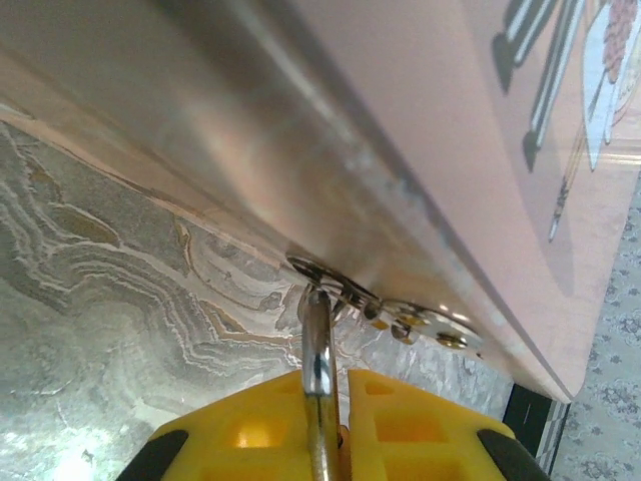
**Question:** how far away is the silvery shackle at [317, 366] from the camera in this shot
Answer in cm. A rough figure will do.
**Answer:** 6 centimetres

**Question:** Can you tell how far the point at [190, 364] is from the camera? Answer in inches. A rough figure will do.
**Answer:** 5 inches

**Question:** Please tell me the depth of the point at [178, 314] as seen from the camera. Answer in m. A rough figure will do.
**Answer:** 0.11 metres

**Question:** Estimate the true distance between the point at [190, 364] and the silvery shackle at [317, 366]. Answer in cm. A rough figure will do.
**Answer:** 7 centimetres

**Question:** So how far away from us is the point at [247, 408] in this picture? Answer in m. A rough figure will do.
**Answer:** 0.07 metres

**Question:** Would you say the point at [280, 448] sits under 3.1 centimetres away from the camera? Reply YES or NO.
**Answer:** NO

